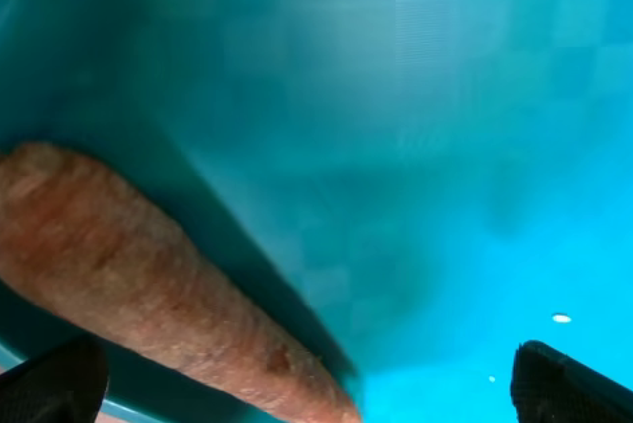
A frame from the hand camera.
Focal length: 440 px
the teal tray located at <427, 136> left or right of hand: Right.
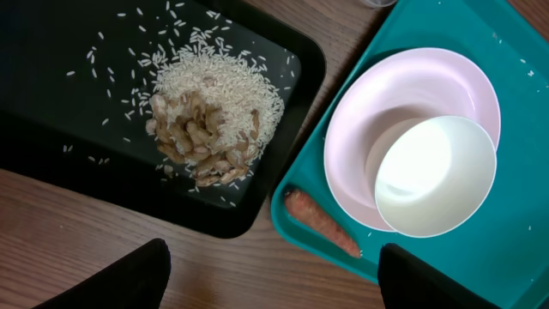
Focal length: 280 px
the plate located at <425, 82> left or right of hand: Right.
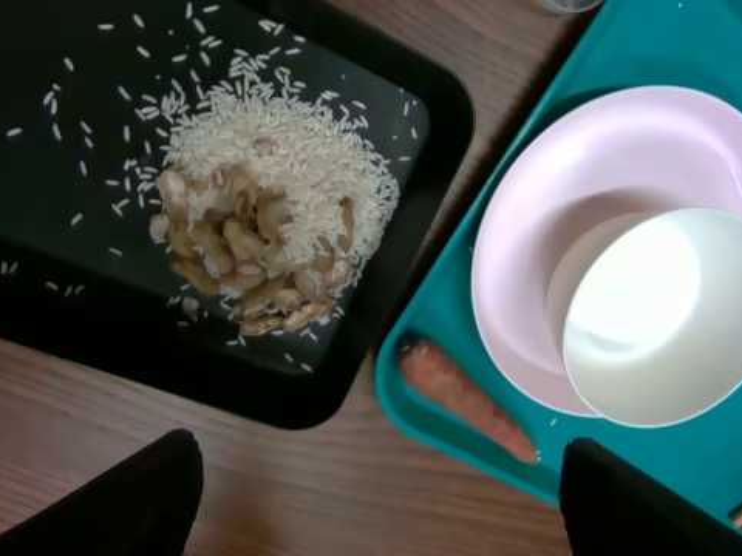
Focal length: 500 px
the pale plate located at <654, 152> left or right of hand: Right.
